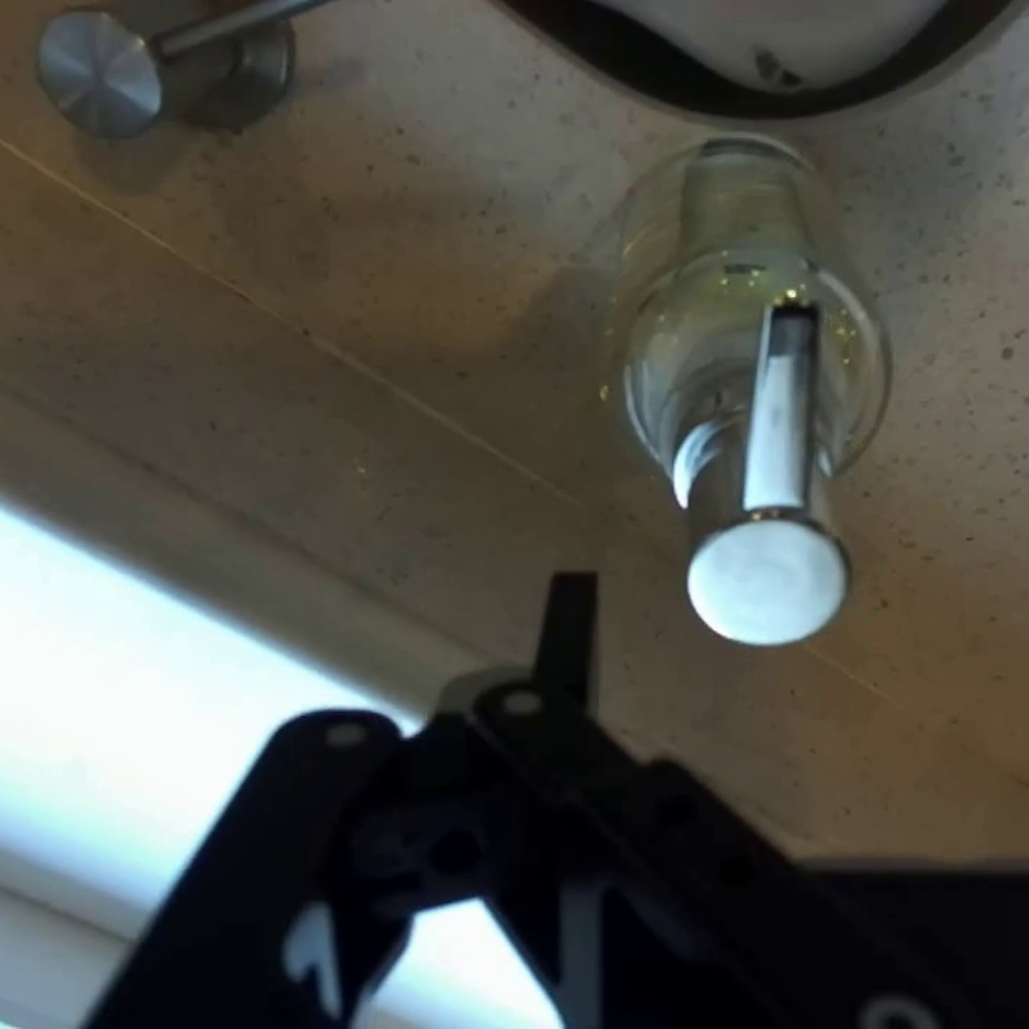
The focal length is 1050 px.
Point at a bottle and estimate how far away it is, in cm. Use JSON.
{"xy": [739, 330], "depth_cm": 22.4}
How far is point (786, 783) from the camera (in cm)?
35.3
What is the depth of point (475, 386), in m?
0.375
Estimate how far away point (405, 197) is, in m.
0.341
